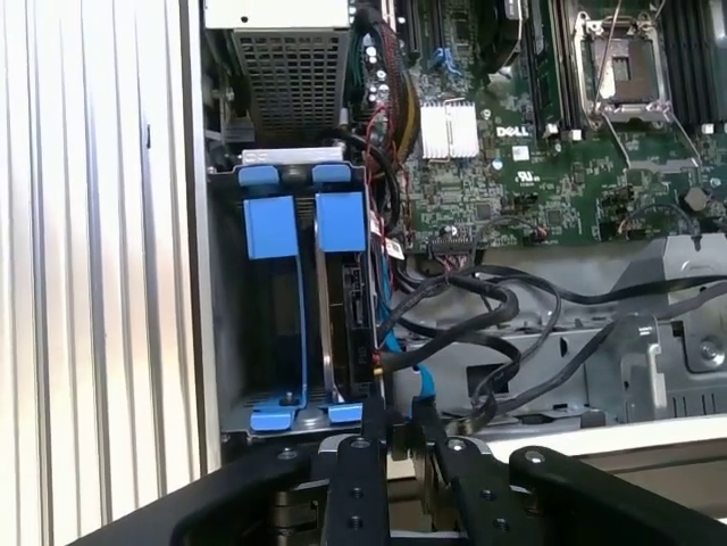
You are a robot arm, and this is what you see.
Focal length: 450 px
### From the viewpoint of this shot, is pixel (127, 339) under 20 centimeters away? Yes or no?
no

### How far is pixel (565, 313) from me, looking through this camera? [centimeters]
35.2 centimeters

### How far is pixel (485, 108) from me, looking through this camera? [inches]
14.0 inches

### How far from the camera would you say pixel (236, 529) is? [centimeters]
9.0 centimeters

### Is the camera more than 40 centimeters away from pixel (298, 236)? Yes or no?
no

